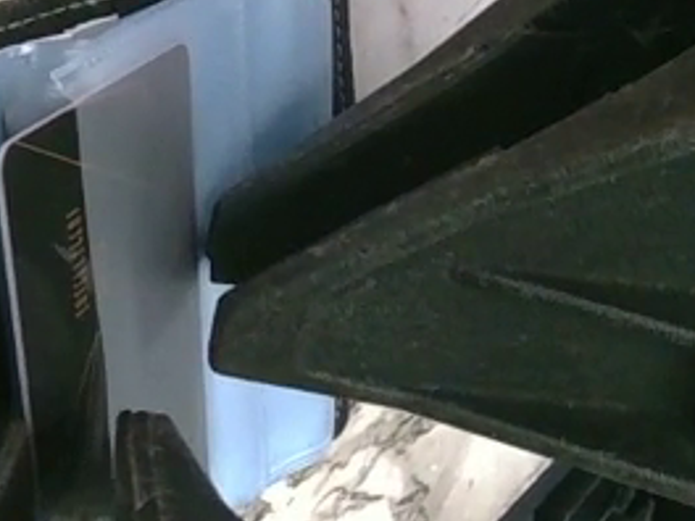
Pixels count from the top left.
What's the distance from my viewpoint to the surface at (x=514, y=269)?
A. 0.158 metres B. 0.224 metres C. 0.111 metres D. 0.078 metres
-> A
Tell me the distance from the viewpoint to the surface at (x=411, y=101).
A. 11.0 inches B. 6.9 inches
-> B
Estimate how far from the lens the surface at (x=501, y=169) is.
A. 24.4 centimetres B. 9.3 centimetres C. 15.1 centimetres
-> C
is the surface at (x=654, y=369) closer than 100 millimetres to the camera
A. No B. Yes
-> A
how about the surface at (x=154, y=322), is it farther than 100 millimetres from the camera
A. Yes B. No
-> A
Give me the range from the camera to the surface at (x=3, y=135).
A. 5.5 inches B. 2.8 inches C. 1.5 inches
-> A
